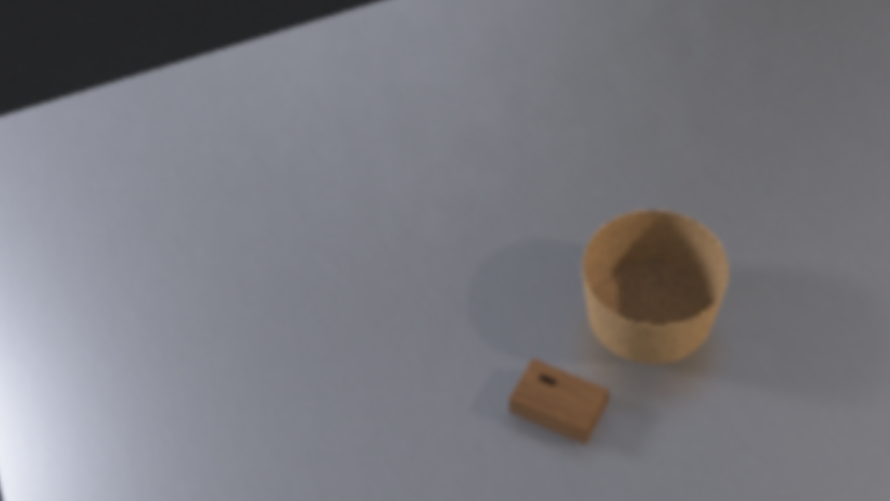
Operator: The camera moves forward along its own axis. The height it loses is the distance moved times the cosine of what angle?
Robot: 38°
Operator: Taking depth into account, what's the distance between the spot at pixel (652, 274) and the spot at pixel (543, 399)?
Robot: 6.2in
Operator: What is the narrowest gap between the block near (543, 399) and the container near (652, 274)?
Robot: 1.6in
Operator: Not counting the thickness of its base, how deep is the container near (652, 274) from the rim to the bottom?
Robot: 2.3in
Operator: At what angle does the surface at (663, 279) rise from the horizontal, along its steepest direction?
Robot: 1°
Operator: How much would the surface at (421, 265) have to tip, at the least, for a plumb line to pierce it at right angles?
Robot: 0°
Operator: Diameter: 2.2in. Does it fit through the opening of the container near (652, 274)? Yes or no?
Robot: yes
